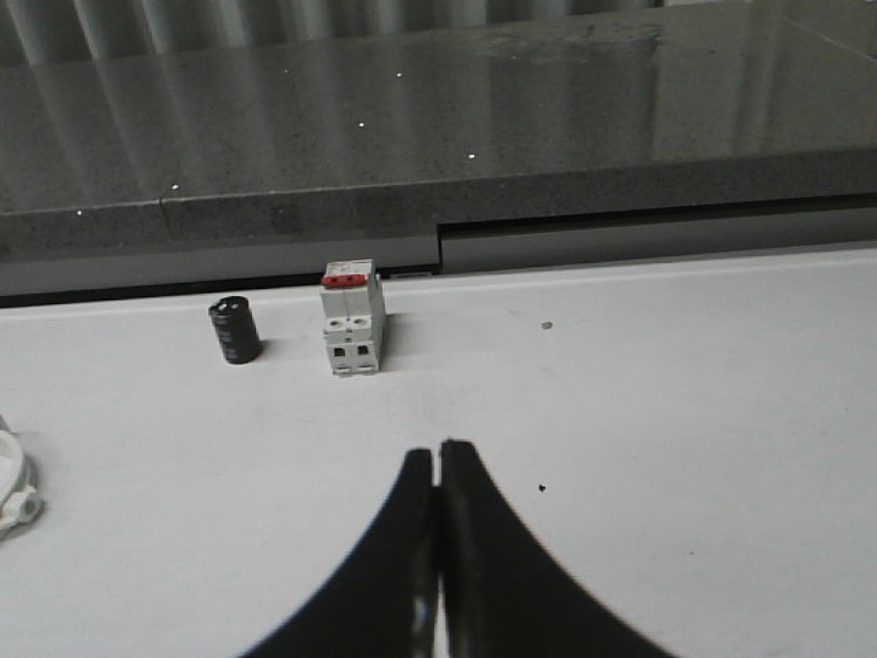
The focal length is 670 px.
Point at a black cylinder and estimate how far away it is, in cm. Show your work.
Position in the image: (236, 331)
Opposite edges: (225, 298), (246, 362)
Size in the image = √((246 - 225)² + (362 - 298)²) = 67 px
Real size ≈ 5.3 cm
Distance from the camera = focal length × real size / size in the image = 670 × 5.3 / 67 = 53.0 cm
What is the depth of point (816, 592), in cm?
32.9
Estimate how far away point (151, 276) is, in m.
0.628
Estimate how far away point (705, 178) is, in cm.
53.7
